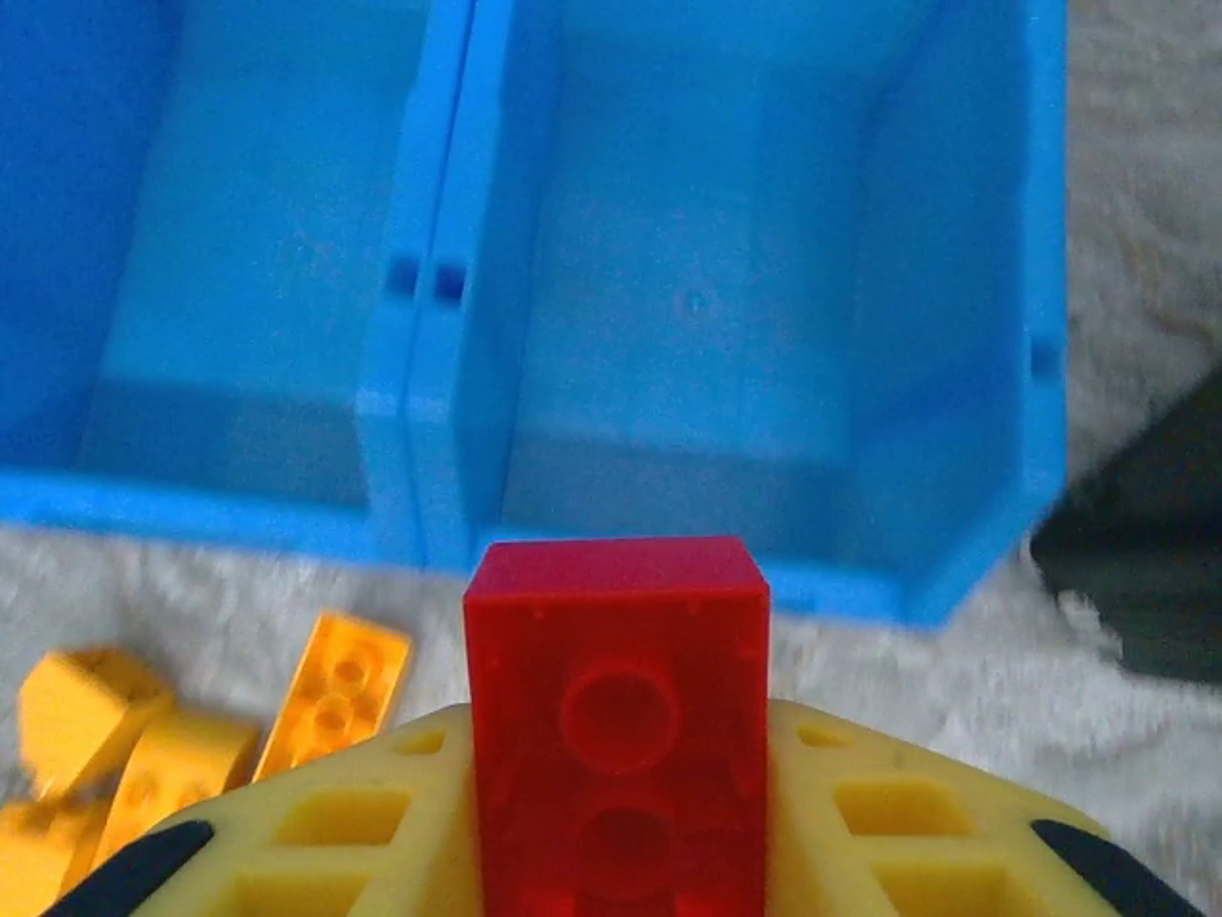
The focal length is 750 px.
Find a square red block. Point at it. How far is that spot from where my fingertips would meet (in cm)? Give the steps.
Where the fingertips would meet: pixel (622, 741), depth ≈ 9.3 cm
Square red block: pixel (617, 654), depth ≈ 7.2 cm
Forward = object depth - fingertip depth = 7.2 - 9.3 = -2.1 cm
Right of the fingertips ≈ -0.1 cm
Down from the fingertips ≈ -1.7 cm
Total distance = sqrt(forward^2 + right^2 + down^2) = sqrt((-2.1)^2 + (-0.1)^2 + (-1.7)^2) = 2.7 cm
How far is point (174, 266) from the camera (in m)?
0.279
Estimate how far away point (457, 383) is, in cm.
17.4
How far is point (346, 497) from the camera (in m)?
0.269
